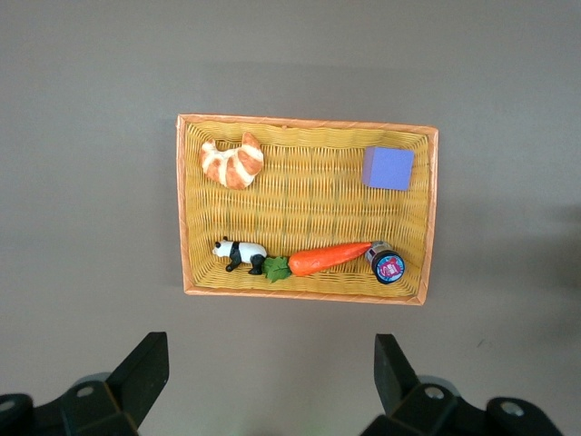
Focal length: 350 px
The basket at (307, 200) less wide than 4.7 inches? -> Nope
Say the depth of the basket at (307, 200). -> About 605 millimeters
